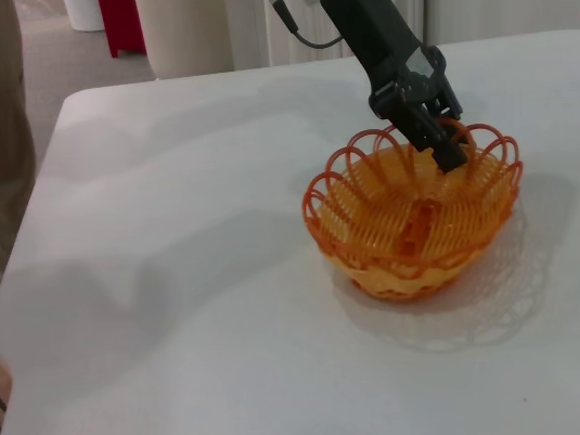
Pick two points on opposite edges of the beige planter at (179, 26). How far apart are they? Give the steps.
True span ~ 27.0 cm
Edge pixels: (144, 31), (226, 20)
Span in the image = sqrt((226 - 144)**2 + (31 - 20)**2) = 83 px
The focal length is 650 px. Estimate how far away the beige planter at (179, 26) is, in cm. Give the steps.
Distance from the camera = focal length * true span / span in the image = 650 * 27.0 / 83 = 211.4 cm
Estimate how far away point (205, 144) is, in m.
0.565
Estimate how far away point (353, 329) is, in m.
0.361
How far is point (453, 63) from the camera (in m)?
0.695
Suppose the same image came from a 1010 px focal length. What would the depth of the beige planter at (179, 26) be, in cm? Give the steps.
Distance from the camera = focal length * true span / span in the image = 1010 * 27.0 / 83 = 328.6 cm
